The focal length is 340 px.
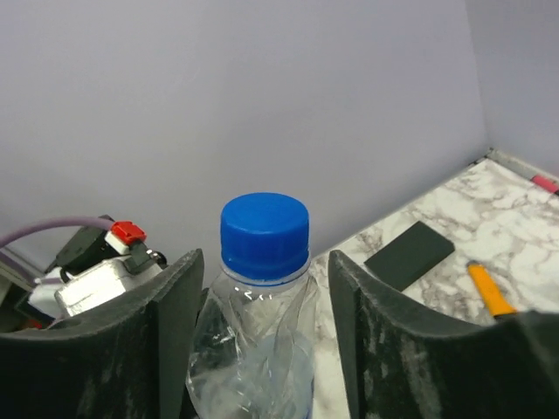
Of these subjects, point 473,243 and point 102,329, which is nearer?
point 102,329

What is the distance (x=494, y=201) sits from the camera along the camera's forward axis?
2.400ft

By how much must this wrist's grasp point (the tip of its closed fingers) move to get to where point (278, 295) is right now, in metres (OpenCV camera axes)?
(0.005, 0.008, -0.038)

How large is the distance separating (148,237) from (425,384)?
0.77 metres

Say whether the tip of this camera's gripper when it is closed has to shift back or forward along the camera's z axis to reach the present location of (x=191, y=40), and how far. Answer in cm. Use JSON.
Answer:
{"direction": "forward", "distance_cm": 43.0}

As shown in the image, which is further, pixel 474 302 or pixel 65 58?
pixel 474 302

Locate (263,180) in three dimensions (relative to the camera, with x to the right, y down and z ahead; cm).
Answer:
(-4.1, -7.0, 75.6)

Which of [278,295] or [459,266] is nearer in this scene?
[278,295]

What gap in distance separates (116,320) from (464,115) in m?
0.90

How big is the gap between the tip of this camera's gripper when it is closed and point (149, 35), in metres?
0.56

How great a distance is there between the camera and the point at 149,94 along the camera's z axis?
0.61m

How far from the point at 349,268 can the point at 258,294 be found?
0.03 metres

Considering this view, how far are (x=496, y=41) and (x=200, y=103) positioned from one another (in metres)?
0.59

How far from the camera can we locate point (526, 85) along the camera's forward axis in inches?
25.77

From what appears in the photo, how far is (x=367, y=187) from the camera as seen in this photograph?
0.84 metres

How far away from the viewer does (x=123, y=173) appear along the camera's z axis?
2.189 ft

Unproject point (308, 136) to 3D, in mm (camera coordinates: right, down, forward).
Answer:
(57, -161, 730)

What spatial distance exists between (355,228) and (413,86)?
0.36 metres

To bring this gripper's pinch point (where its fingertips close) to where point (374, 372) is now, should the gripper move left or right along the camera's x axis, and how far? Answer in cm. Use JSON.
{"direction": "right", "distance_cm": 2.7}

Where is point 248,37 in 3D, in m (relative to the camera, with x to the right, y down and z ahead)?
(-0.060, -0.308, 0.601)

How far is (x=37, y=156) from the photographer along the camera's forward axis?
61.2cm

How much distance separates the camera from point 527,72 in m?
0.63

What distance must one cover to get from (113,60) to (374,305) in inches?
24.82

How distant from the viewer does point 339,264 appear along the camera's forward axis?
125 mm

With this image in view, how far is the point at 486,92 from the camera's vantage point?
765 mm

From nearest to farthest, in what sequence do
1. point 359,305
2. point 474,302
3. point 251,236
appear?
1. point 359,305
2. point 251,236
3. point 474,302

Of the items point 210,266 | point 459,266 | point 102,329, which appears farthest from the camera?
point 210,266
